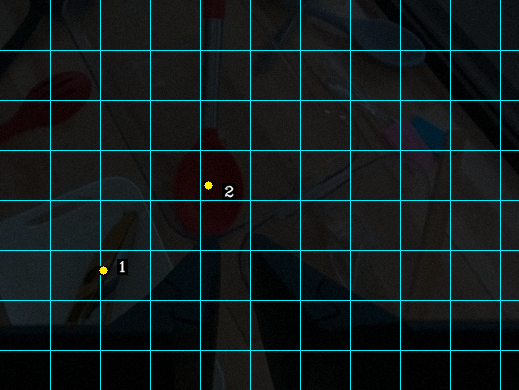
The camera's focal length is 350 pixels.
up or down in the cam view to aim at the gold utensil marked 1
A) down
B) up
A
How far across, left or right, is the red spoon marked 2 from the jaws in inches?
0.4 in to the left
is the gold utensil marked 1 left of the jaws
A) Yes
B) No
A
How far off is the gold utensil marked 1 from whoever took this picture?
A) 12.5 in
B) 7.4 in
A
